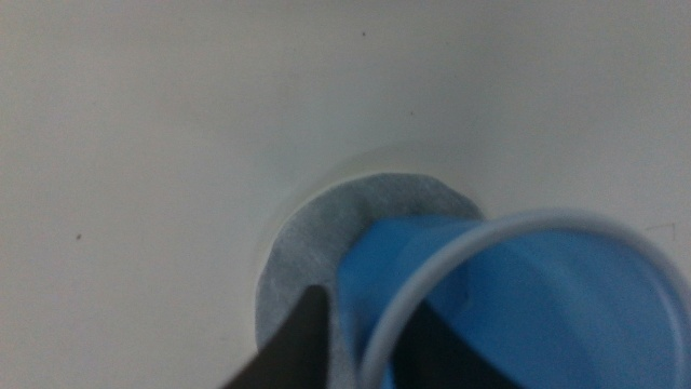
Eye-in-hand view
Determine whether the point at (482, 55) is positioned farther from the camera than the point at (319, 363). yes
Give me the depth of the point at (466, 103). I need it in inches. 6.9 inches
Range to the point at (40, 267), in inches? 5.8 inches
